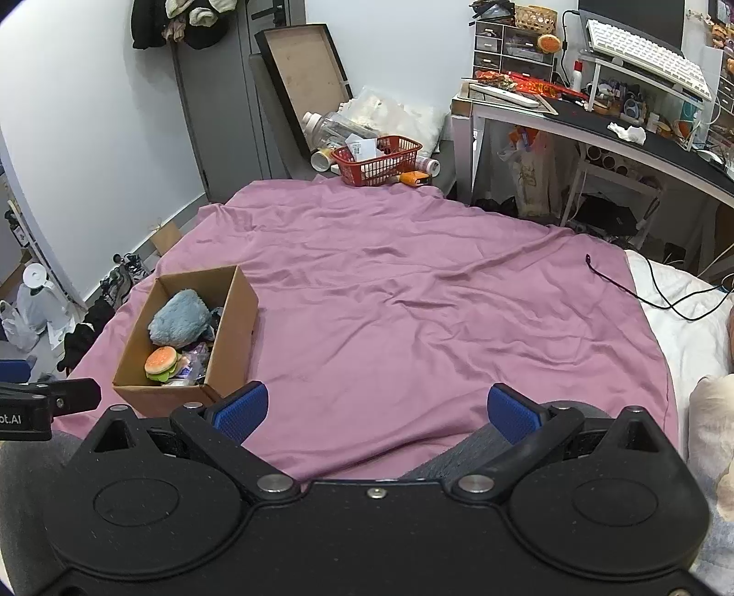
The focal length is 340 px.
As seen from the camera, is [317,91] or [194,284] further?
[317,91]

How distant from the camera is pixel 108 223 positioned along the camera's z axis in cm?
112.9

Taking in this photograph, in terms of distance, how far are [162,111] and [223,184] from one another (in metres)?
0.52

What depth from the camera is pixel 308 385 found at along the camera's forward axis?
0.40m

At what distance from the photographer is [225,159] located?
57.11 inches

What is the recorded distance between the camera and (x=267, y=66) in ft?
2.36

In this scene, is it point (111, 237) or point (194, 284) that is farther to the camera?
point (111, 237)

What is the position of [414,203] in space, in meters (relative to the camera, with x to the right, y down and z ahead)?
(0.077, -0.197, 0.663)

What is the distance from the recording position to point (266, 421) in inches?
14.63

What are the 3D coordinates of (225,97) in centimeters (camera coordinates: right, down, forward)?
(-65.5, -89.4, 119.7)

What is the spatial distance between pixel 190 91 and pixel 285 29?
816mm

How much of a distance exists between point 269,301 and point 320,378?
0.560 ft

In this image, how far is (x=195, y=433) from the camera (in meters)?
0.07

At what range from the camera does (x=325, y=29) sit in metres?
0.87

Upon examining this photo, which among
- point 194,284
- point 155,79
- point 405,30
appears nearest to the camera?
point 194,284

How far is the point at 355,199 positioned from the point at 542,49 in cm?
62.7

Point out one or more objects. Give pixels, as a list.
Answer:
- thin black cable (670,307)

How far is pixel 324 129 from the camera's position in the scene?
2.793ft
